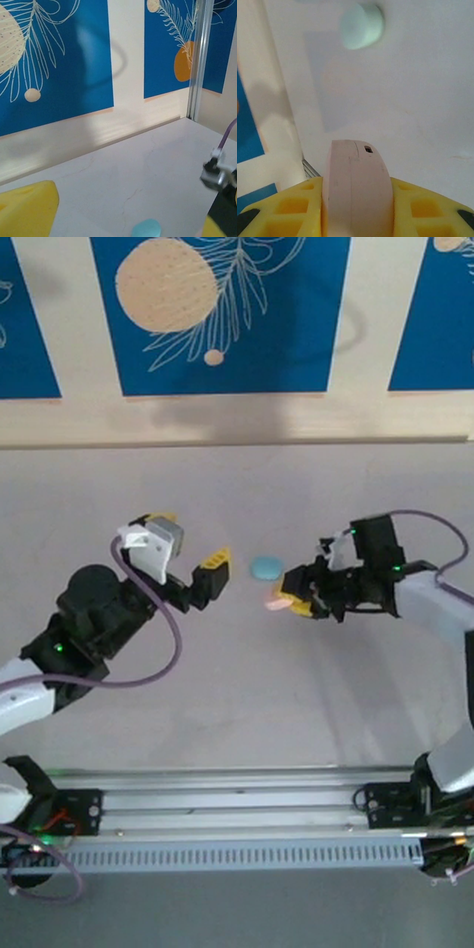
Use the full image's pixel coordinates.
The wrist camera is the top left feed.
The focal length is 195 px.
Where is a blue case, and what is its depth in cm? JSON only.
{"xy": [146, 228], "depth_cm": 37.8}
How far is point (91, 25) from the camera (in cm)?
51.5
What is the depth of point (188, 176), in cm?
53.4
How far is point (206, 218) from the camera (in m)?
0.248
